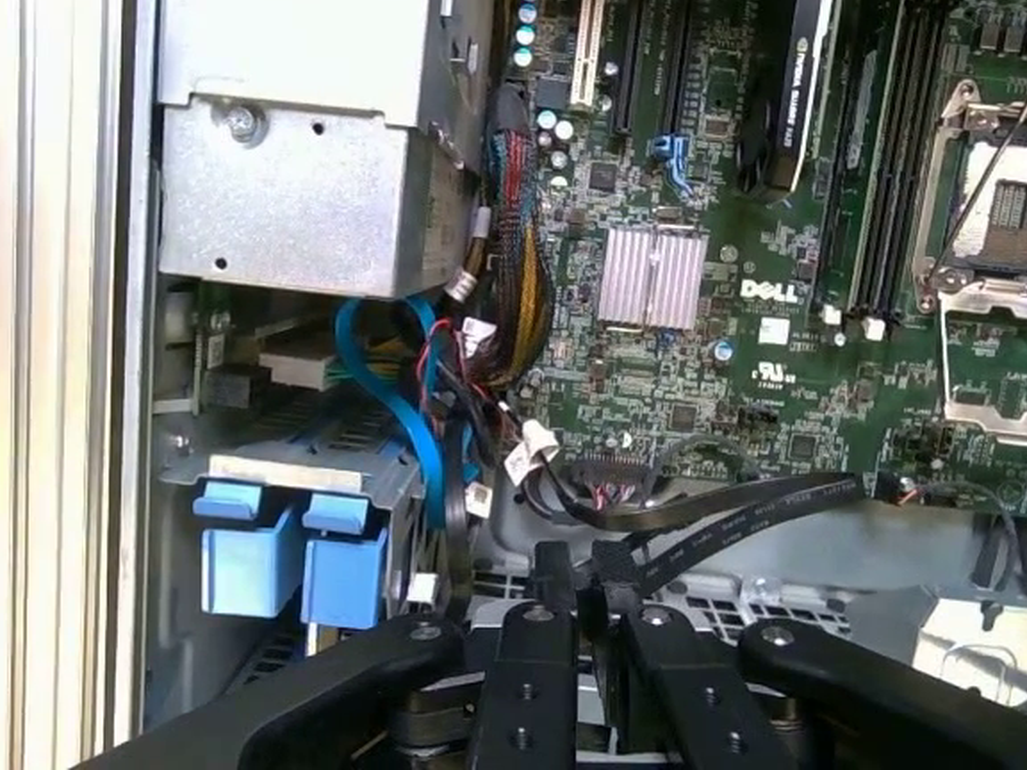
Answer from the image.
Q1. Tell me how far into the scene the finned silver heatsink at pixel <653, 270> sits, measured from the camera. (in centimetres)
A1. 31.2 cm

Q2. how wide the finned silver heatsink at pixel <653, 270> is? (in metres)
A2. 0.043 m

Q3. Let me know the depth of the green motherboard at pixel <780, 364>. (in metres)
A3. 0.324 m

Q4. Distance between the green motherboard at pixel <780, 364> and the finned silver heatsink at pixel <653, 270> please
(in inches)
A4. 2.9 in

